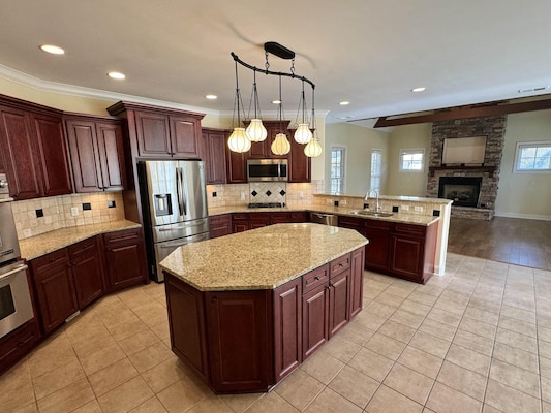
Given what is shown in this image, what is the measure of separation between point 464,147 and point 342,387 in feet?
29.7

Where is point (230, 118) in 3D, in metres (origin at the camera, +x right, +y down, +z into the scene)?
(-0.84, -1.66, 5.21)

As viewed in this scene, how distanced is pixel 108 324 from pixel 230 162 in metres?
3.12

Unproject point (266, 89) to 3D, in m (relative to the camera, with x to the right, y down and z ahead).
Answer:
(-0.11, -1.58, 3.72)

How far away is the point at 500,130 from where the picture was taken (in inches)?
300

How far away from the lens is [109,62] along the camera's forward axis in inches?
107

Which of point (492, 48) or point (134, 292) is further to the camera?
point (134, 292)

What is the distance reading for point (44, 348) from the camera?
96.8 inches

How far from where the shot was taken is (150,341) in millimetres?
2510

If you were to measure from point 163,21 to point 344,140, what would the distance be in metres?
6.62

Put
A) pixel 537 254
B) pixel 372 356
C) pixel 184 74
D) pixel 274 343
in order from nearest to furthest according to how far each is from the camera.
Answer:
pixel 274 343, pixel 372 356, pixel 184 74, pixel 537 254

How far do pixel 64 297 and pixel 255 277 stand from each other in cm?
230

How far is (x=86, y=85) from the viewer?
11.3 ft

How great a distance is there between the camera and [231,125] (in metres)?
5.26

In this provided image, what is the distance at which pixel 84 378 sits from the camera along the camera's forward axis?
81.9 inches

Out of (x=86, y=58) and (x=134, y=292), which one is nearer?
(x=86, y=58)

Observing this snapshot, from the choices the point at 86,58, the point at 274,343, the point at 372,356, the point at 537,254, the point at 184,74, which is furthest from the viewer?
the point at 537,254

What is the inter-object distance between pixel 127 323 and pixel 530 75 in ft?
18.0

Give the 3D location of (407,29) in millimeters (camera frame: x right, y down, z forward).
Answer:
(1043, -1380, 2130)

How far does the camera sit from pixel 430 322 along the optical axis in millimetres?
2652

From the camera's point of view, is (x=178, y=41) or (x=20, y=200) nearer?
(x=178, y=41)

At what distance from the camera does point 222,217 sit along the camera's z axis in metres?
4.63

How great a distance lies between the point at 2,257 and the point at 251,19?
259cm
